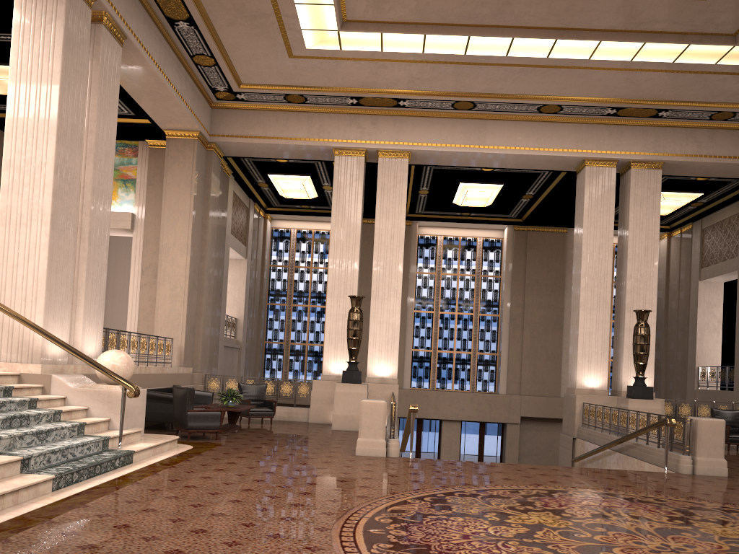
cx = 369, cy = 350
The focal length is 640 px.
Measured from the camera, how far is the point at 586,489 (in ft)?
24.3

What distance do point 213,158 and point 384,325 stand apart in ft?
18.4

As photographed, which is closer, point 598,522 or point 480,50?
point 598,522

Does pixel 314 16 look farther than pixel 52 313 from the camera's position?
Yes

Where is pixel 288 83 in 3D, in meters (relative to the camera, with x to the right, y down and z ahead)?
(-1.74, -5.73, 13.66)

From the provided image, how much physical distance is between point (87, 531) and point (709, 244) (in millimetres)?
19144

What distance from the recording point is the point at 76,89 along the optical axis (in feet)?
28.9

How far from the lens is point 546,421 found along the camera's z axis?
21.4m

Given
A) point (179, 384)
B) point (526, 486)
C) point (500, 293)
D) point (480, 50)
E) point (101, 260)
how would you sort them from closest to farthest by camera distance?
point (526, 486), point (101, 260), point (480, 50), point (179, 384), point (500, 293)

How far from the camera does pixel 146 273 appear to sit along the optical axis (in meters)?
14.8

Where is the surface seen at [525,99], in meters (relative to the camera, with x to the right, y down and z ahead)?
(3.36, -5.39, 13.66)

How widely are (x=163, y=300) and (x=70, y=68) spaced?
240 inches

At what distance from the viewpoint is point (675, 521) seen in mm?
5906

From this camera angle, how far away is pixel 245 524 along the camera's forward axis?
4.90m

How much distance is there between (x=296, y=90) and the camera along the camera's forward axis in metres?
13.8

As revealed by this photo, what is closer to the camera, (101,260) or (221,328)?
(101,260)

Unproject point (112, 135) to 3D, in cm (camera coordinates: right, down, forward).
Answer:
(-403, -336, 999)

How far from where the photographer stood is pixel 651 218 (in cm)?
1451

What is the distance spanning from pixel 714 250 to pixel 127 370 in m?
16.8

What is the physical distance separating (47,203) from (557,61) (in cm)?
938

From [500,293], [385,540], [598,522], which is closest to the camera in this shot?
[385,540]

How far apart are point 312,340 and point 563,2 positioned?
45.2ft

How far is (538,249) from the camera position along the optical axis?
21.2m
